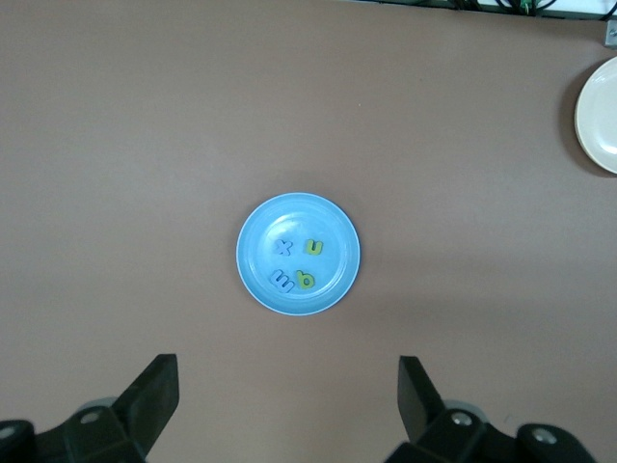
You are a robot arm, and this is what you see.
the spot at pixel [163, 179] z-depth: 61.8 cm
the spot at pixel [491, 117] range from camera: 62.3 cm
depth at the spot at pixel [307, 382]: 64.0 cm
